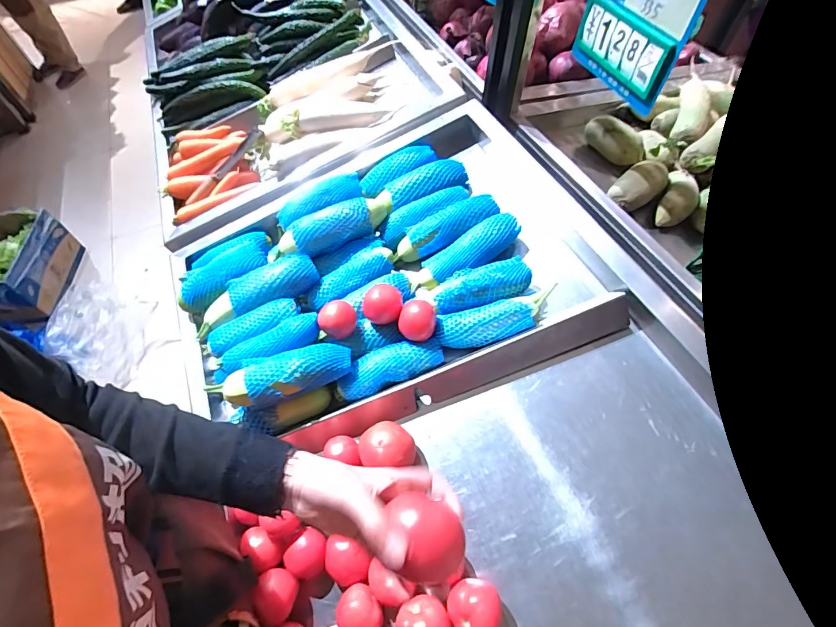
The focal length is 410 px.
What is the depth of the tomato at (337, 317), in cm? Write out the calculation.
Edge pixels: (316, 319), (357, 319)
True span ≈ 7.1 cm
Span in pixels = 357 − 316 = 41 px
Distance = focal length × true span ÷ span in pixels = 410 × 7.1 ÷ 41 = 71.0 cm
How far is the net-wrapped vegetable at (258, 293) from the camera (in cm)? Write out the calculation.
Edge pixels: (203, 316), (316, 267)
True span ≈ 22.8 cm
Span in pixels = √((316 − 203)² + (316 − 267)²) = 123 px
Distance = focal length × true span ÷ span in pixels = 410 × 22.8 ÷ 123 = 76.0 cm
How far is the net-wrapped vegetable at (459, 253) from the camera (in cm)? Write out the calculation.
Edge pixels: (412, 287), (518, 223)
True span ≈ 22.6 cm
Span in pixels = √((518 − 412)² + (287 − 223)²) = 124 px
Distance = focal length × true span ÷ span in pixels = 410 × 22.6 ÷ 124 = 74.7 cm
